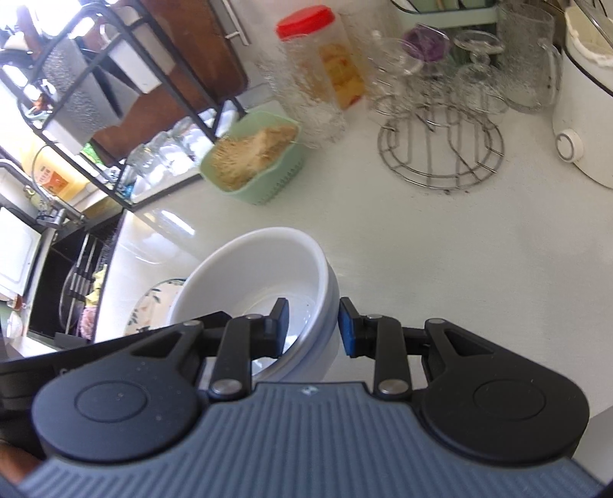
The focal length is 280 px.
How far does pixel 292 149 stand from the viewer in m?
0.339

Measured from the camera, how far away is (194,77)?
37.1 centimetres

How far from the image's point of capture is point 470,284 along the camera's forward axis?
0.237 m

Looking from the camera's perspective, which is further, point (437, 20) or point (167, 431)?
point (437, 20)

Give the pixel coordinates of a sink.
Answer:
(64, 283)

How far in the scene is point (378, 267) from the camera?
0.282 m

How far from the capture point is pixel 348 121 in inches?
16.02

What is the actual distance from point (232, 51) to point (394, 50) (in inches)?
10.17

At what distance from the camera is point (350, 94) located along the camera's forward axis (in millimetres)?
414

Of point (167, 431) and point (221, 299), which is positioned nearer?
point (167, 431)

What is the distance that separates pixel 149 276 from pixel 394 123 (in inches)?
17.55

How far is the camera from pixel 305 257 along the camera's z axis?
0.163 metres

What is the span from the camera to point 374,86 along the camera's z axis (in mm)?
296

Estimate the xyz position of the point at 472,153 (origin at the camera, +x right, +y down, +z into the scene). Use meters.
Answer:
(0.200, -0.101, 0.299)

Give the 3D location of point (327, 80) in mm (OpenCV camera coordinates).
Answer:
(22, -204, 334)

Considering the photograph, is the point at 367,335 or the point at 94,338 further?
the point at 94,338

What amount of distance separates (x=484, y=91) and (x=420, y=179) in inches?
5.41

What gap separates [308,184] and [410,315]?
0.700ft
